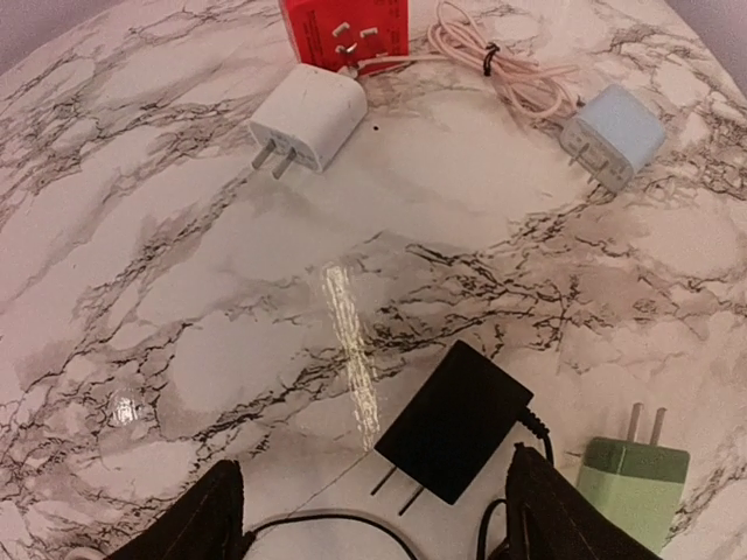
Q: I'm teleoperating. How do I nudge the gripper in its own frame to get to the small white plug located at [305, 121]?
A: left 2.6 centimetres; up 7.6 centimetres; forward 12.1 centimetres
